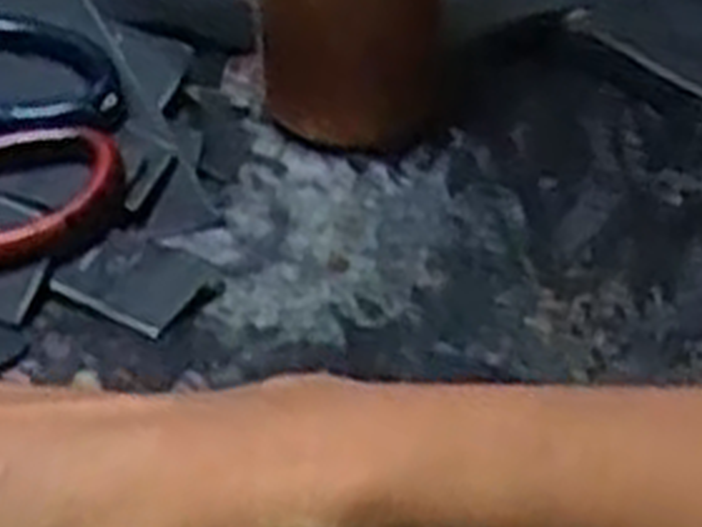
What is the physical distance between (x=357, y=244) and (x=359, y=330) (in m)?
0.041

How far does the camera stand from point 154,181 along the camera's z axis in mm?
517

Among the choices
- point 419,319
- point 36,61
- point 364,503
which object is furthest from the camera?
point 36,61

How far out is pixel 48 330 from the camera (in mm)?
476

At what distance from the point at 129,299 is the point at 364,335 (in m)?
0.072

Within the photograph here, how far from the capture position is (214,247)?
1.657 ft

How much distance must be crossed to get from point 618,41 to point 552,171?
0.062 m

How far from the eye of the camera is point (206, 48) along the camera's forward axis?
0.584 m

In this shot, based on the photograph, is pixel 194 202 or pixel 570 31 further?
pixel 570 31

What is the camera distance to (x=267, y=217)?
1.706ft

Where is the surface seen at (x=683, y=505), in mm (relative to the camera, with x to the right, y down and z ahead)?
(61, 45, 294)

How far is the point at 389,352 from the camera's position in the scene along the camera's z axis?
46.9 centimetres

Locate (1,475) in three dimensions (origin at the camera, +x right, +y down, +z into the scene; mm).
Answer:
(-62, 37, 283)

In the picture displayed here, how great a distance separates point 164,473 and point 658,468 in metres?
0.091

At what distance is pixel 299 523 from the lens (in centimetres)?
28.6

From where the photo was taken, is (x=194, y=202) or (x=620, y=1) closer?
(x=194, y=202)

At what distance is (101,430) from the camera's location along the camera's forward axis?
0.292 m

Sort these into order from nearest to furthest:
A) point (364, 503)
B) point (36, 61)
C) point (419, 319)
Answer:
1. point (364, 503)
2. point (419, 319)
3. point (36, 61)

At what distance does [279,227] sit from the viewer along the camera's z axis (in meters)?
0.517

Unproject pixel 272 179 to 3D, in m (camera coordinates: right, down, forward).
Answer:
(-0.027, -0.028, 0.535)

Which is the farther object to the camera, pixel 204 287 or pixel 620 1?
pixel 620 1

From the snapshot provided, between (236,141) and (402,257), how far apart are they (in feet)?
0.270

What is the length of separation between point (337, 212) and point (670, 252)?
0.108m
